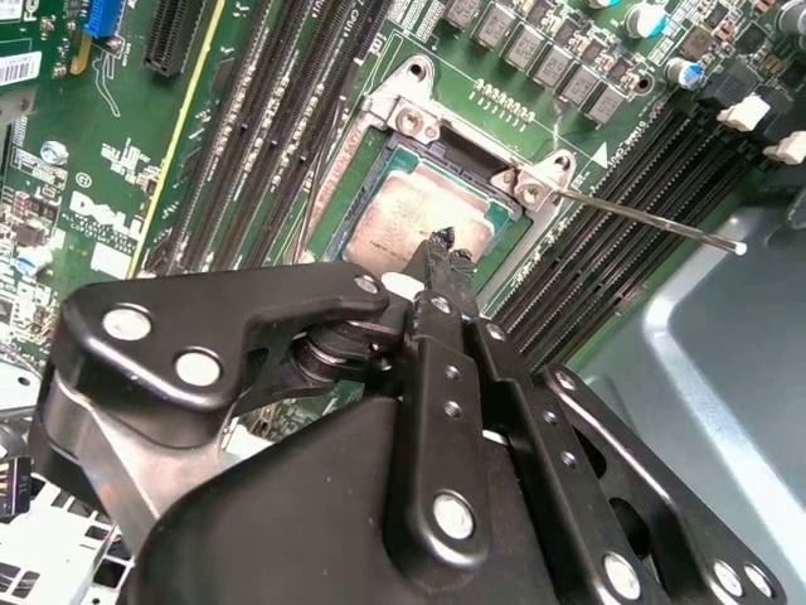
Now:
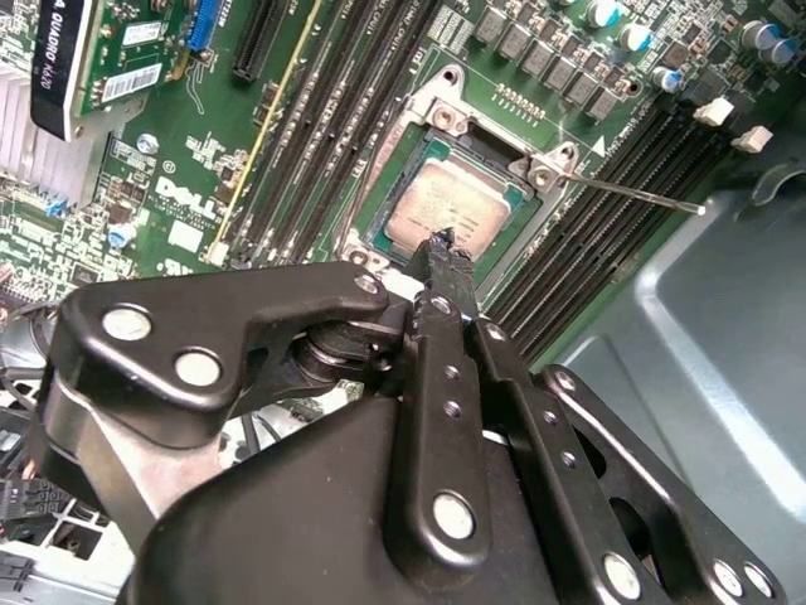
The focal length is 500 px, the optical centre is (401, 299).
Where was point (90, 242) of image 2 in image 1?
[0, 268]
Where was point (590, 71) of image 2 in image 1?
[589, 63]
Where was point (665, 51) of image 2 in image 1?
[683, 37]
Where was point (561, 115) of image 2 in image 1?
[554, 117]
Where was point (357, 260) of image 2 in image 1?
hidden
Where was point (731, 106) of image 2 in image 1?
[766, 106]
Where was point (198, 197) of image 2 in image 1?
[121, 215]
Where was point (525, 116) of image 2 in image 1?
[510, 119]
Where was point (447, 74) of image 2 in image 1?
[413, 68]
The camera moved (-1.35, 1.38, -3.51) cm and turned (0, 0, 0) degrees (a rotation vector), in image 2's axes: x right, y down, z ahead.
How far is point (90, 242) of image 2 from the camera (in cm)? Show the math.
Same point in image 1: (0, 268)
Lens distortion: small
Without the rotation = (0, 268) rotated by (0, 0, 0) degrees = (0, 268)
Parallax in x = 0 - 90 = -90 px
Pixels from centre = 0 - 401 = -401 px
Depth = (focal length * move right - pixels from centre * move ahead) / parallax = (500 * (-1.35) - (-401) * (-3.51)) / (-90) = (-675 - 1407.51) / (-90) = -2082.51 / (-90) = 23.1 cm
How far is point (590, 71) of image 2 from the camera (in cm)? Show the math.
Same point in image 1: (589, 63)
Lens distortion: small
Without the rotation = (589, 63) rotated by (0, 0, 0) degrees = (589, 63)
Parallax in y = 63 - 71 = -8 px, too small to triangulate
Depth ≈ 18.3 cm
